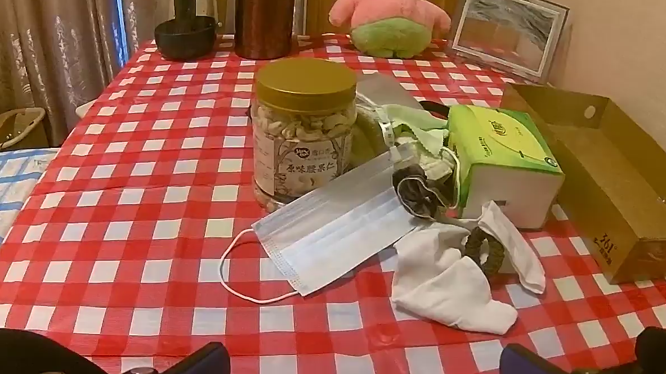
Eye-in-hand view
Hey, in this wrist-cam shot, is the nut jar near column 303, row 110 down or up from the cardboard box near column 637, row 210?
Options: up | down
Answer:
up
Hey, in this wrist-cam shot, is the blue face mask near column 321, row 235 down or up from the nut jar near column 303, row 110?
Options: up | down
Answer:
down
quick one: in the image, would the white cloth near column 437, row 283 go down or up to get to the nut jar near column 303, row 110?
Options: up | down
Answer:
up
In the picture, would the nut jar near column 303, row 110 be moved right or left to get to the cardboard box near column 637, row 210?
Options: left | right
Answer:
right
